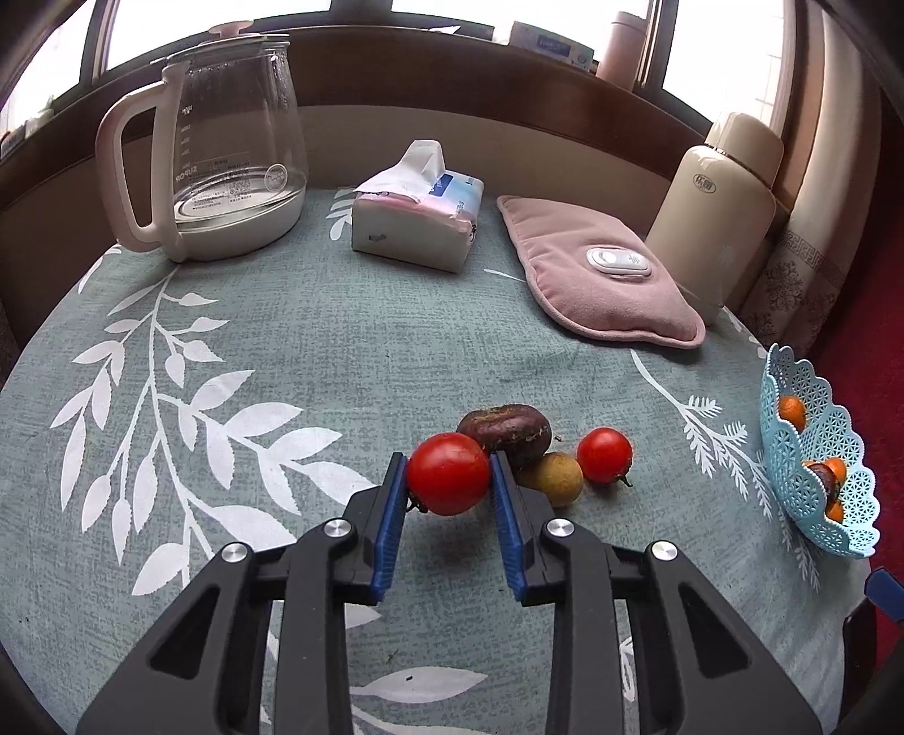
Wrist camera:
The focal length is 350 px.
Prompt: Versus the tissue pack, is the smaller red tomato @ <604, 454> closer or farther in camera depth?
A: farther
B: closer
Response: B

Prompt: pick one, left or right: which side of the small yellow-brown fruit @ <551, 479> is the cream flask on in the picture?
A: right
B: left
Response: A

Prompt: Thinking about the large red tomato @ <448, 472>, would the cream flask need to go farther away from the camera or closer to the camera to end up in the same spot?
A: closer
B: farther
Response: A

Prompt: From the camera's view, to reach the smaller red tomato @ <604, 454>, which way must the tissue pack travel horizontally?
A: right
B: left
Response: A

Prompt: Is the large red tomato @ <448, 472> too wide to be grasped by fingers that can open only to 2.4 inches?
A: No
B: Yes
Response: A

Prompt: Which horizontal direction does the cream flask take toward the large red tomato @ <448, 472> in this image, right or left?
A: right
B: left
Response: B

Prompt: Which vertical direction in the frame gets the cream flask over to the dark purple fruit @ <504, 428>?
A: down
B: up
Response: A

